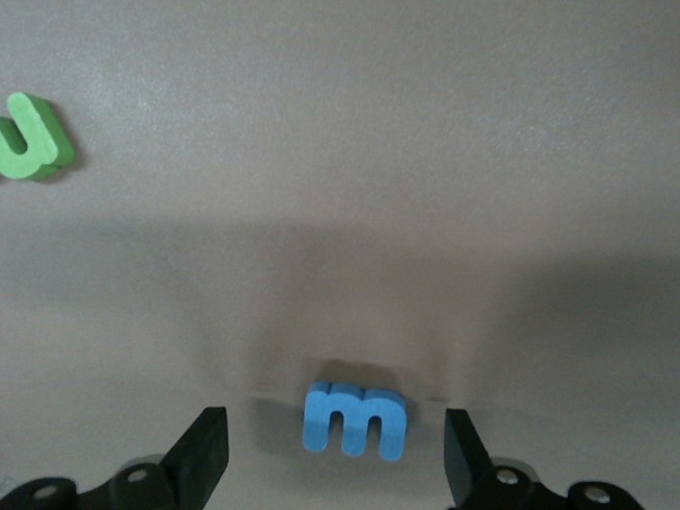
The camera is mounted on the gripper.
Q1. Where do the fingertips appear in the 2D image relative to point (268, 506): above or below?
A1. above

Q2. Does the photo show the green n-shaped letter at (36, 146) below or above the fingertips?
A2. above

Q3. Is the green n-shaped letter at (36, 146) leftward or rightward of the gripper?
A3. left

